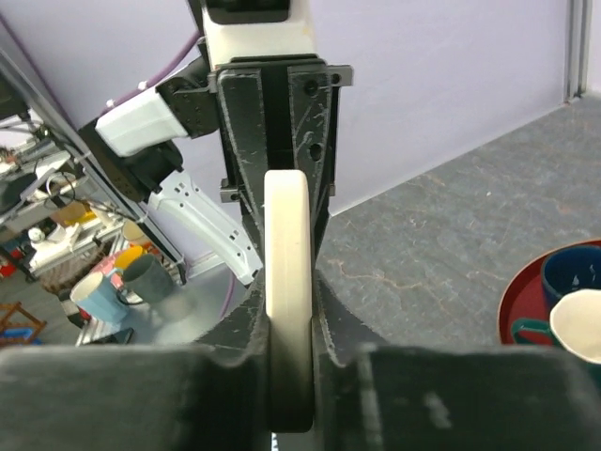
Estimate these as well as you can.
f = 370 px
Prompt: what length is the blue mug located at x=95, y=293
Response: approx. 12.9 centimetres

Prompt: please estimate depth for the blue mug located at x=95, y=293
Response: approx. 80.0 centimetres

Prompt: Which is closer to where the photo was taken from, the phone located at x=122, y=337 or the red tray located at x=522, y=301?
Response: the red tray

